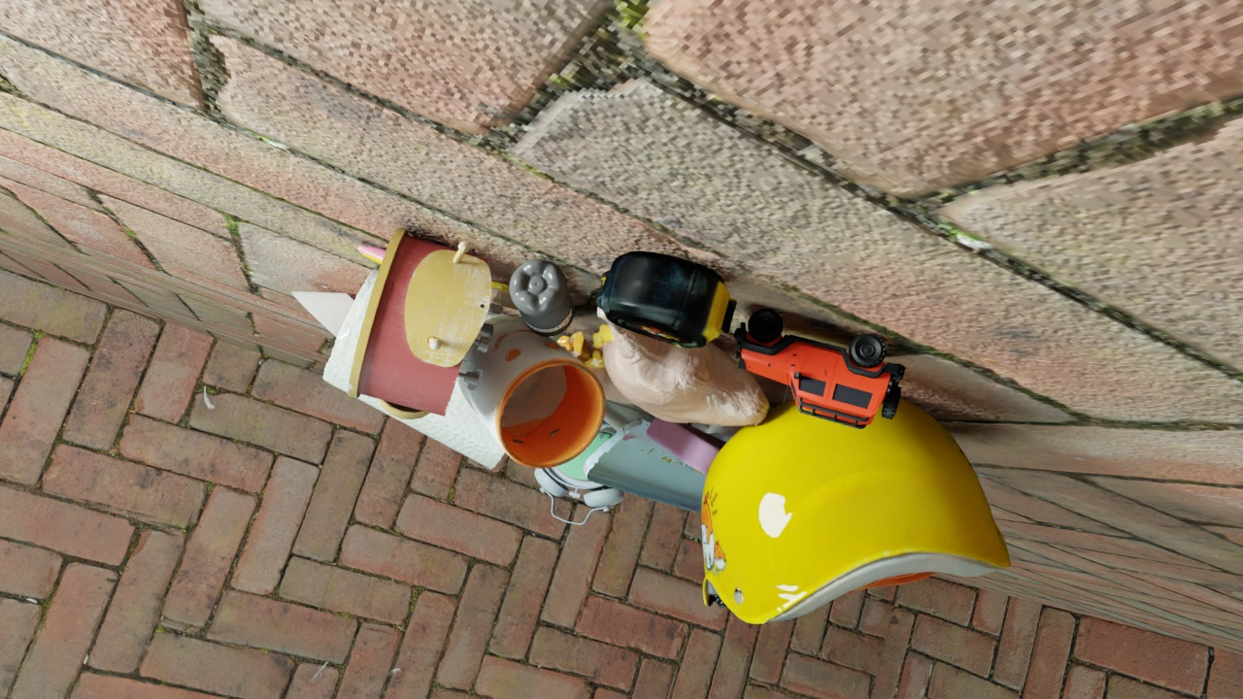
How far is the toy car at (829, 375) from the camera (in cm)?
52.3
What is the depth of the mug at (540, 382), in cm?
65.7
